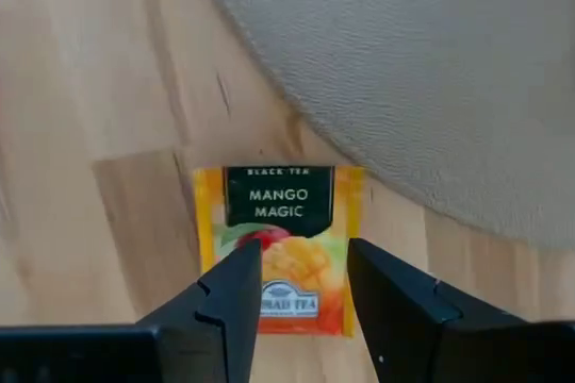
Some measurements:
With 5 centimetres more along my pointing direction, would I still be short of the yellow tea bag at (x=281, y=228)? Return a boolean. False
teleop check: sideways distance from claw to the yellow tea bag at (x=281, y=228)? 1.0 centimetres left
